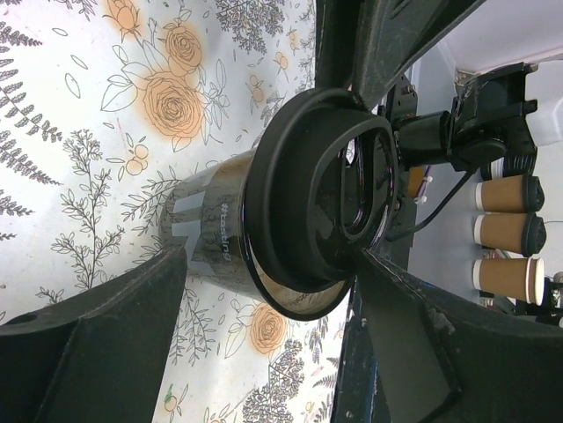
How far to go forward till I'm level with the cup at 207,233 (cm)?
1.1 cm
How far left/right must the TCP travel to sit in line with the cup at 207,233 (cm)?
2.9 cm to the left
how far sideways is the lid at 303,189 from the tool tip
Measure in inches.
0.4 in to the right
